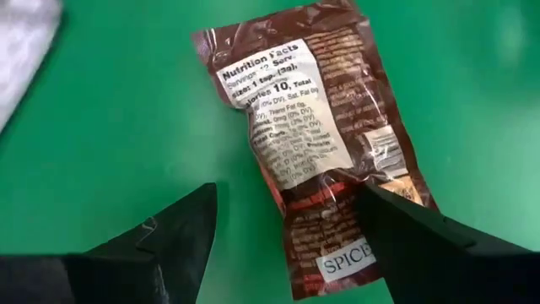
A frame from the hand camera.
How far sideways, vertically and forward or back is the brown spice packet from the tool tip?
0.008 m right / 0.020 m up / 0.004 m forward
